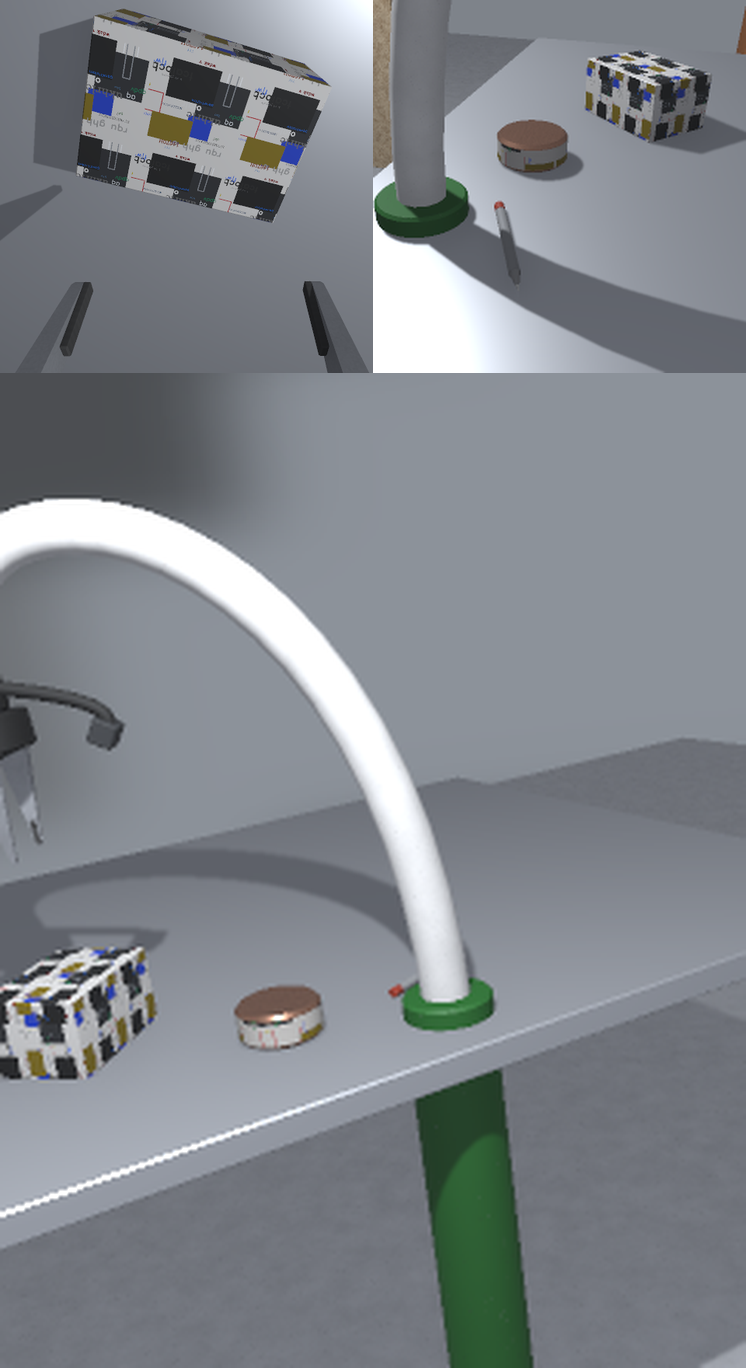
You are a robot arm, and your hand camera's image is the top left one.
From where this photo was taken, how far away is the box at (x=194, y=115)?
Options: 55mm | 113mm | 229mm
229mm
depth from camera for the point at (x=208, y=93)
Options: 222mm | 387mm
222mm
depth from camera for the point at (x=302, y=23)
Options: 154mm | 270mm
270mm
ok so the point at (x=256, y=280) and the point at (x=51, y=32), which one is further away from the camera in this shot
Options: the point at (x=256, y=280) | the point at (x=51, y=32)
the point at (x=256, y=280)
Find the distance between the point at (x=100, y=361) and the camera.
Options: 275mm | 158mm | 827mm | 477mm
477mm
From the camera's point of view, is the point at (x=84, y=76) or the point at (x=51, y=202) farther away?
Options: the point at (x=84, y=76) | the point at (x=51, y=202)
the point at (x=51, y=202)
Checking: how far is the box at (x=194, y=115) from the point at (x=51, y=32)?
Options: 299mm | 143mm | 626mm
143mm
I need the actual distance from the point at (x=256, y=280) to the point at (x=208, y=93), not the on-screen one.
Options: 244mm | 130mm
244mm
